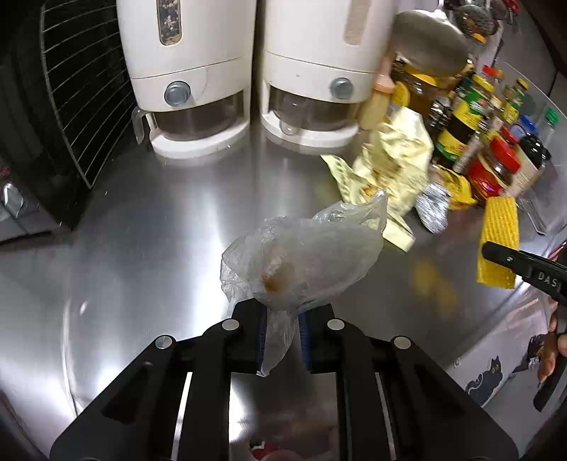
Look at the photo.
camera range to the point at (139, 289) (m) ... 0.154
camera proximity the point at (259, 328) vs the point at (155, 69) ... point at (259, 328)
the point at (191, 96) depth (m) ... 0.176
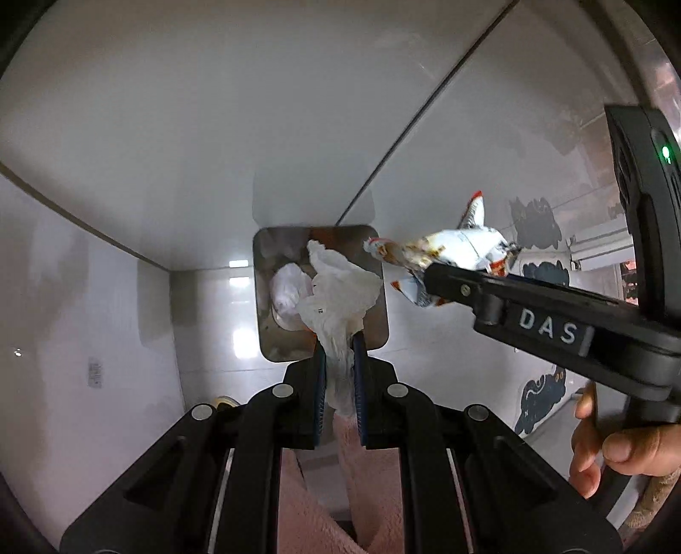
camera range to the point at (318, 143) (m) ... 0.189
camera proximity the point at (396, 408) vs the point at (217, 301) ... point at (396, 408)
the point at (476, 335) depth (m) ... 0.841
